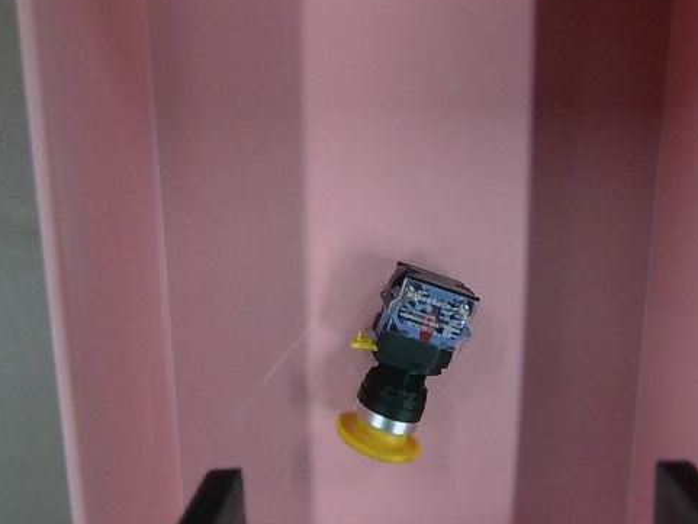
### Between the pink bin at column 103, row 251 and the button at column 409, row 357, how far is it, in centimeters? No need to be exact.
12 centimeters

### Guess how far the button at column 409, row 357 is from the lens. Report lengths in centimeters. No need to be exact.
28 centimeters

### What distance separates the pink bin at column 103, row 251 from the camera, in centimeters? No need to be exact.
23 centimeters

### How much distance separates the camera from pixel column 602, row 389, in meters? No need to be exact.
0.32 meters

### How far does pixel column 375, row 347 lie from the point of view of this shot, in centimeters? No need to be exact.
28 centimeters

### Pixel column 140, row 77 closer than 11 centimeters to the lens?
No

